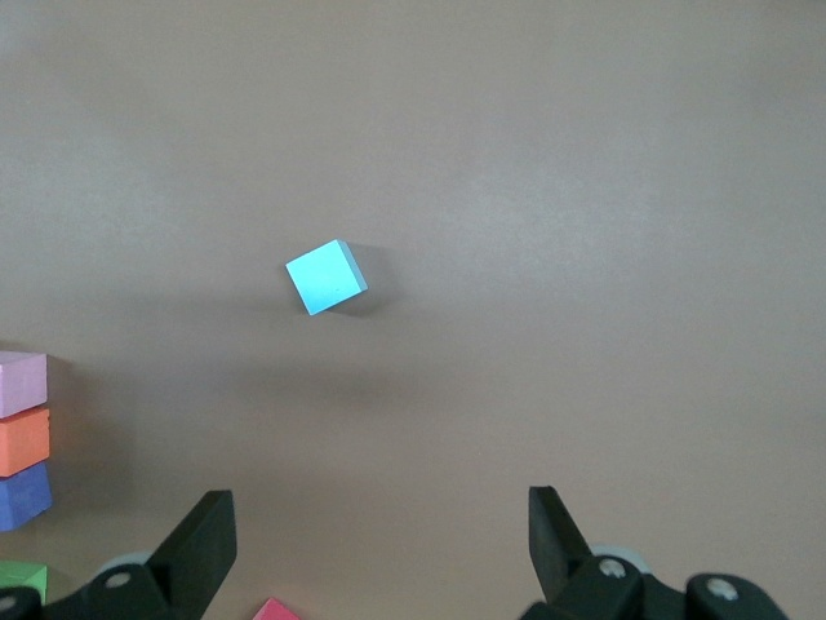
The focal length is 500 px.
Which way must the purple block at (21, 368) move to reach the blue block at (325, 274), left or right?
right
Is the blue block at (325, 274) broader than 100 mm?
No
The purple block at (21, 368) remains still. In the picture, must the blue block at (325, 274) travel down or up to get to it?
down
